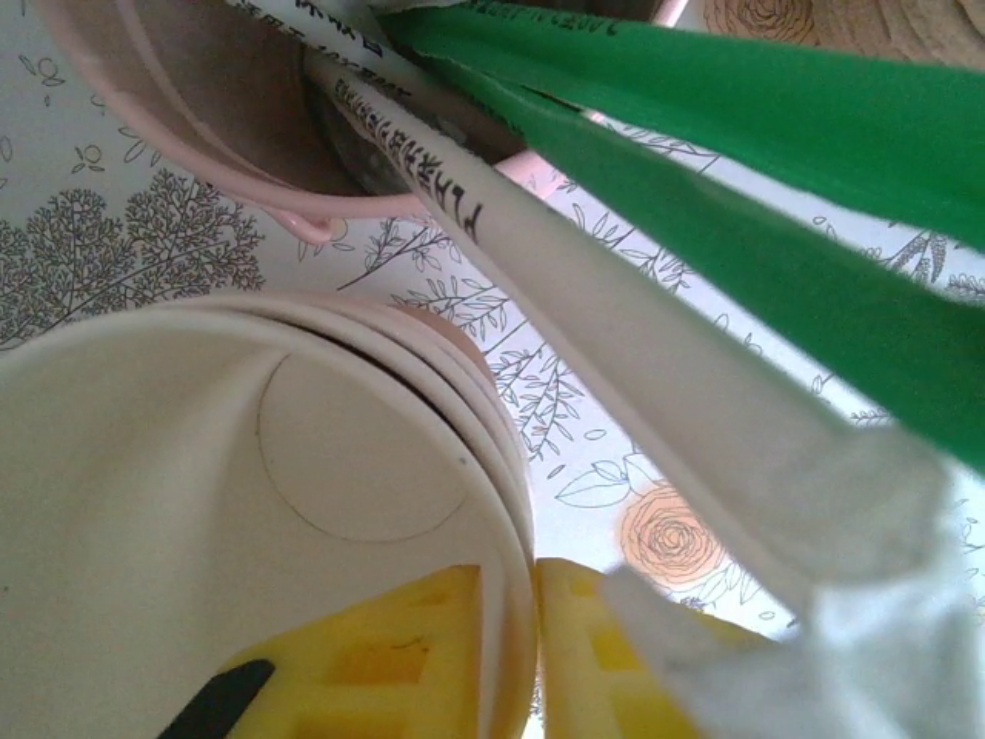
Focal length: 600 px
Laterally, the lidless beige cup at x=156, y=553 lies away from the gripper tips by 2.8 inches left.
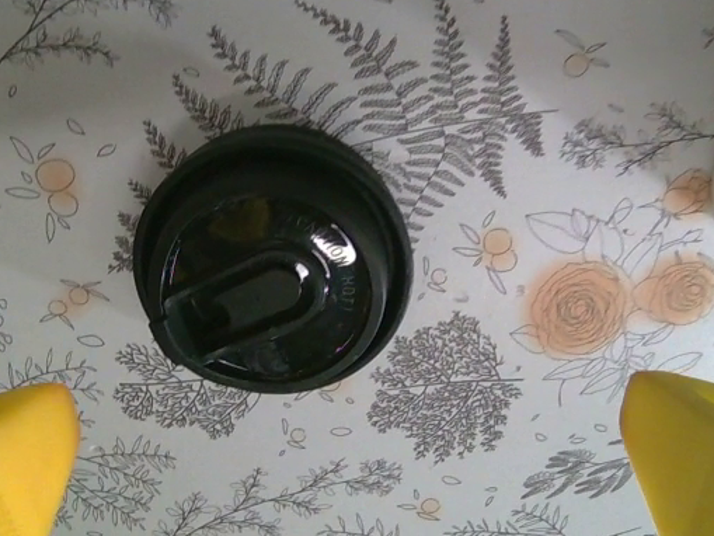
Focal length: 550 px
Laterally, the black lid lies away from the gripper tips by 0.8 inches left.
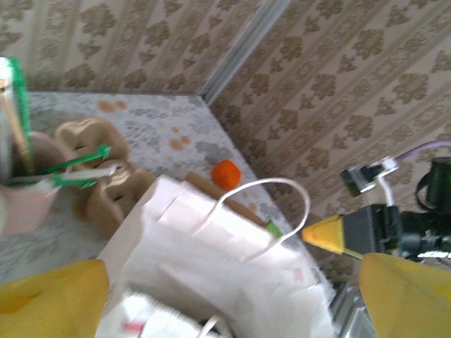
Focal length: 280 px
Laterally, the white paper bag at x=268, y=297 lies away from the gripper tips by 1.8 inches right.
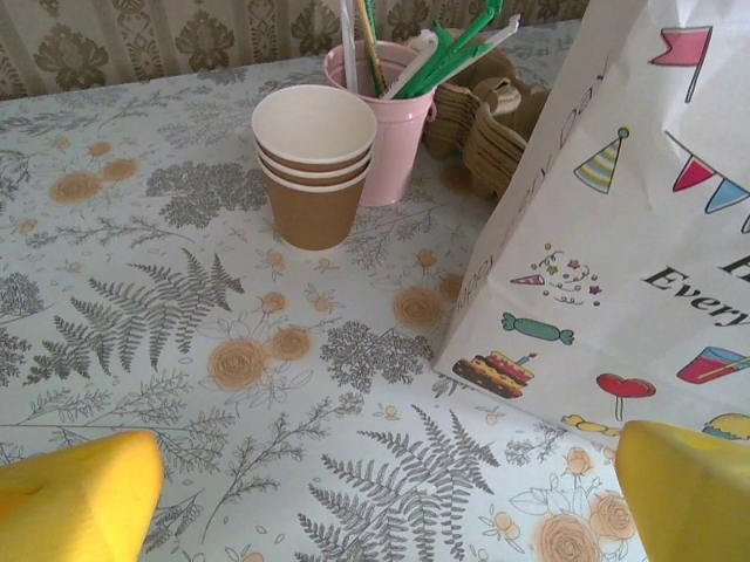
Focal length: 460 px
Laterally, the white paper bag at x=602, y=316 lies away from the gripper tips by 4.3 inches right.
